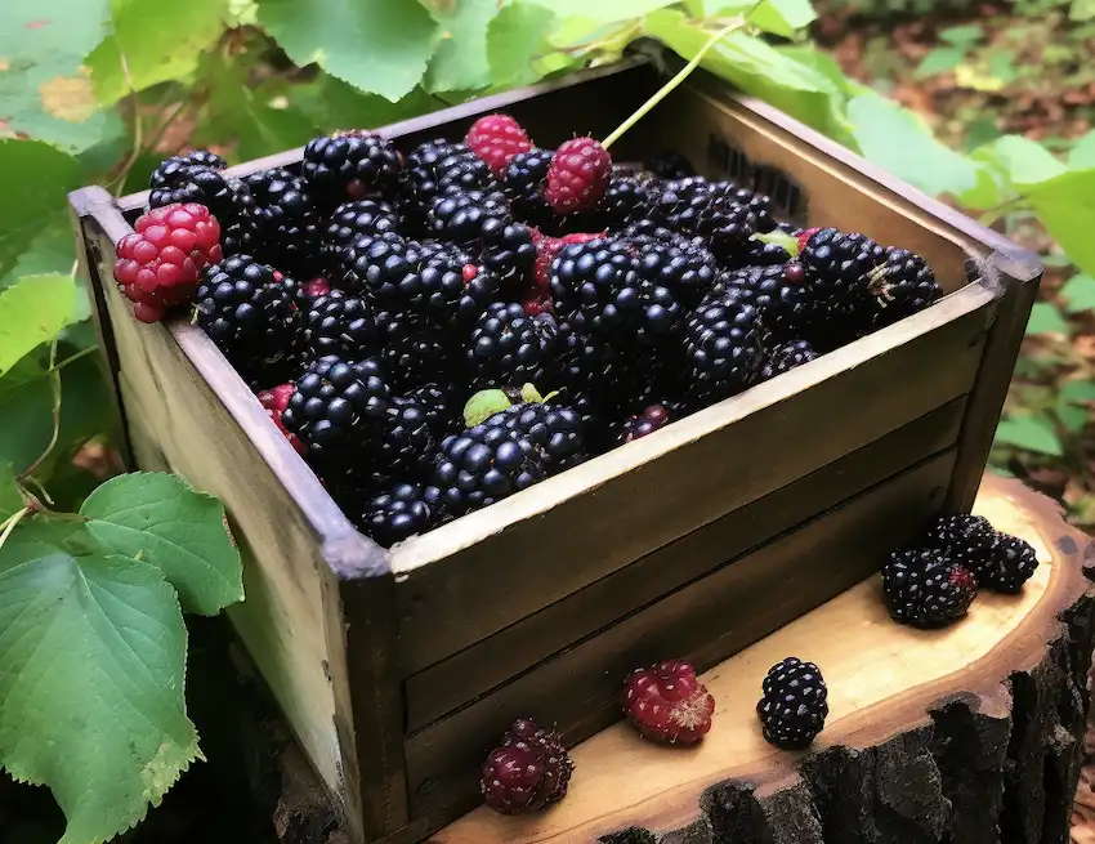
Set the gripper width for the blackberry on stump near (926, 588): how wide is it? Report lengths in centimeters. 2.0 cm
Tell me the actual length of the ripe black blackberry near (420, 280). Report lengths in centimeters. 3.8 cm
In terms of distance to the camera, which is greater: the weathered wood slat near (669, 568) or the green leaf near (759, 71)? the green leaf
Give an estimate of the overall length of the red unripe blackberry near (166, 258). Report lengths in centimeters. 3.0 cm
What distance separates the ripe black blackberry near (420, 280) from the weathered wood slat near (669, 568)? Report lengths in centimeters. 8.9 cm
